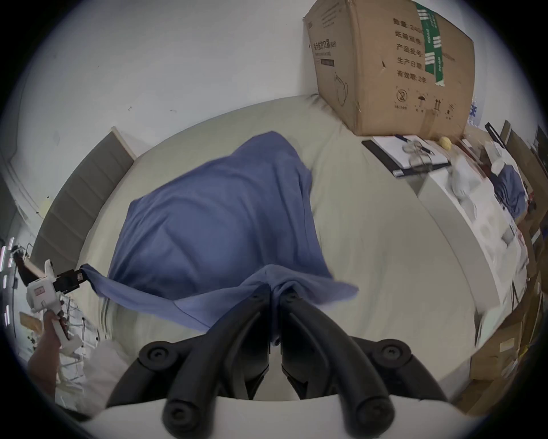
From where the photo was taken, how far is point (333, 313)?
19.0cm

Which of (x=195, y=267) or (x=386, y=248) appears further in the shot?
(x=195, y=267)

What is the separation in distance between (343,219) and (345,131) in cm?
33.7

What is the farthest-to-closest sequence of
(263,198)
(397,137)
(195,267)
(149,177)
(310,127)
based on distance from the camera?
1. (149,177)
2. (310,127)
3. (397,137)
4. (263,198)
5. (195,267)

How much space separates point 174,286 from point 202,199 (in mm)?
202

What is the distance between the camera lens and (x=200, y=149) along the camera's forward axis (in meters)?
0.570

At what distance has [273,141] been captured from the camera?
0.404 metres

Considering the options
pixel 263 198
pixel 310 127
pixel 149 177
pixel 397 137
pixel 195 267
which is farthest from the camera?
pixel 149 177

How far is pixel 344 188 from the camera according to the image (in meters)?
0.302

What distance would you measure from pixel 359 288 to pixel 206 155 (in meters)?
0.576

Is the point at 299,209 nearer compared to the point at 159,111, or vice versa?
the point at 299,209

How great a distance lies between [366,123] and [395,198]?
0.264 metres

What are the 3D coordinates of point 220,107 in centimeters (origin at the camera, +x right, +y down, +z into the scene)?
(-33.1, -70.3, 82.2)

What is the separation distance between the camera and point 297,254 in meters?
0.246

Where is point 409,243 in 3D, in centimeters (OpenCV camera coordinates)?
(23.2, 4.0, 21.2)

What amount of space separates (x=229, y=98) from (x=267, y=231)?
0.943 meters

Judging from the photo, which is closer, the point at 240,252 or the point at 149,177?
the point at 240,252

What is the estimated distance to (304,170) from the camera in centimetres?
32.9

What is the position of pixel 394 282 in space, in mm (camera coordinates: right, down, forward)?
(182, 94, 189)

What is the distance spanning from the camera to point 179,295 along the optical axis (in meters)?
0.242

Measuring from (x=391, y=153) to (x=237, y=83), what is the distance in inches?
35.11

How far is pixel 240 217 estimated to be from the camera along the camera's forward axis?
12.16 inches

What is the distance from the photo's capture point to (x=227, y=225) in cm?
30.6
